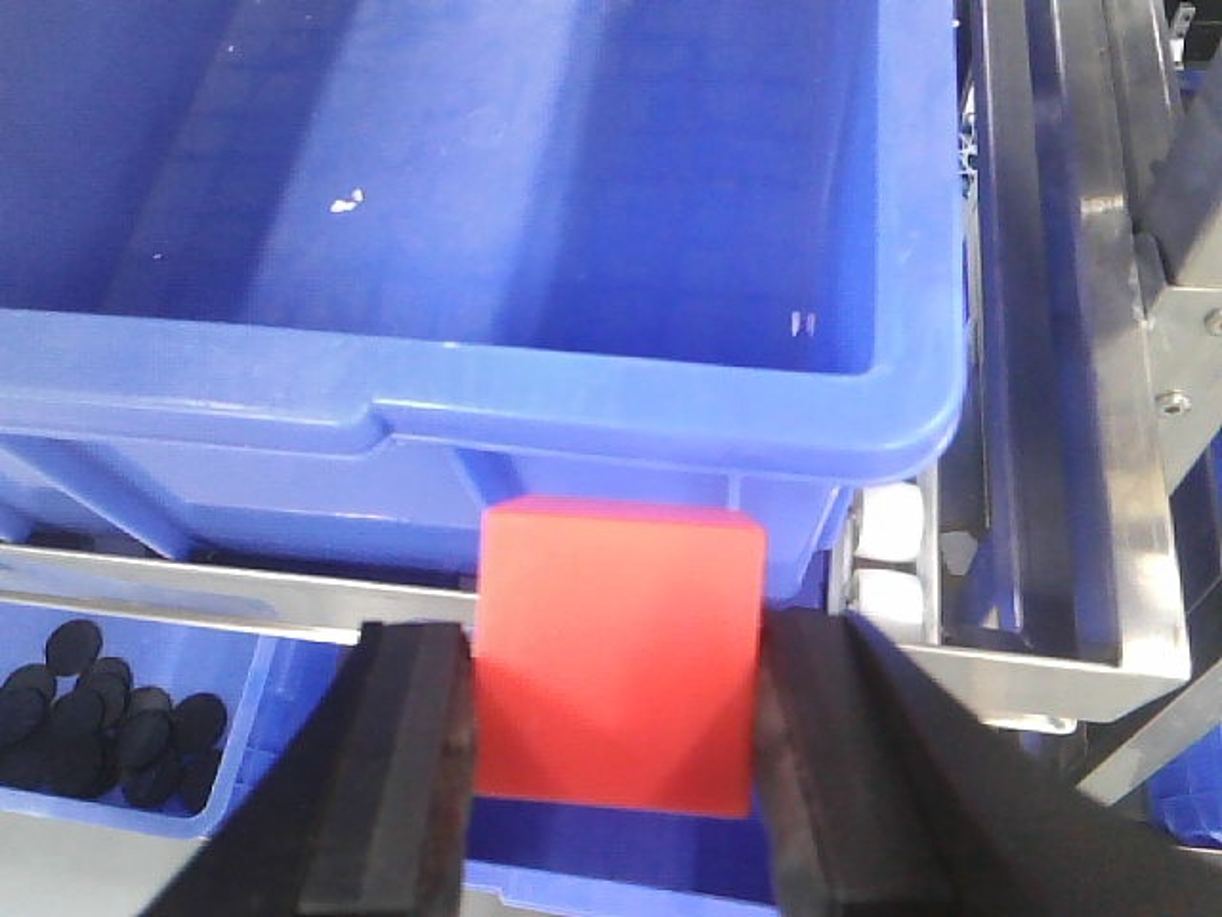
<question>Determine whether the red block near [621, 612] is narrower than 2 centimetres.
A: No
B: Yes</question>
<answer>A</answer>
